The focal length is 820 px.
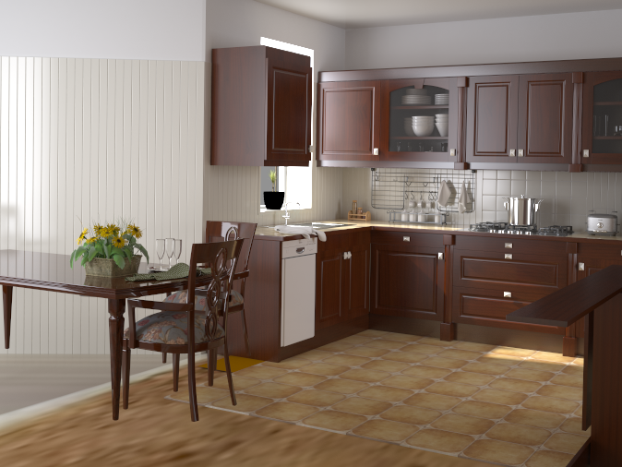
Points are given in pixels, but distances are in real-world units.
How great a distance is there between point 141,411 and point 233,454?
0.82 metres

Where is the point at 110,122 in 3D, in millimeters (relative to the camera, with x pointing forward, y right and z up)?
(5411, -1317, 734)

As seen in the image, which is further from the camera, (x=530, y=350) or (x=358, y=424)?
(x=530, y=350)

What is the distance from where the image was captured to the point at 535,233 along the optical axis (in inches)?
226

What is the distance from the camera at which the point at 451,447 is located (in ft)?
12.2

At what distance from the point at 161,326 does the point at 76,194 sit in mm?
2215

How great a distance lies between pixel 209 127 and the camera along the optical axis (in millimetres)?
5475

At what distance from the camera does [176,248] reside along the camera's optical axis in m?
3.90

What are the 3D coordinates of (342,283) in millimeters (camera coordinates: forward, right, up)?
(5949, 233, -363)

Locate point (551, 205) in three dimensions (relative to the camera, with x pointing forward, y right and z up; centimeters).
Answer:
(611, 183, 21)

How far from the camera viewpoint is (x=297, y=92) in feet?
18.1

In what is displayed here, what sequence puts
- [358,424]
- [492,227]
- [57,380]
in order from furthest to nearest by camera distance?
1. [492,227]
2. [57,380]
3. [358,424]

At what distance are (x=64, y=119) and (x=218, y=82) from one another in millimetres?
1031

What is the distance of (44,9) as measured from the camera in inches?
211

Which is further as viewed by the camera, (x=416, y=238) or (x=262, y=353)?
(x=416, y=238)

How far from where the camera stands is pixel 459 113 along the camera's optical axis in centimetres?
594

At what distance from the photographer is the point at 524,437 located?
387 cm

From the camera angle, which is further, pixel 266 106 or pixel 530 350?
pixel 530 350

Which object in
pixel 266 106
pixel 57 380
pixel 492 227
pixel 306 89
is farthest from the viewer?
pixel 492 227

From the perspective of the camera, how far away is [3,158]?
543 cm

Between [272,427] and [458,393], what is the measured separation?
3.80ft

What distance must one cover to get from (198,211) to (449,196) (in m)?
2.16

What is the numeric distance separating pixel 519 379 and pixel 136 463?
2401mm
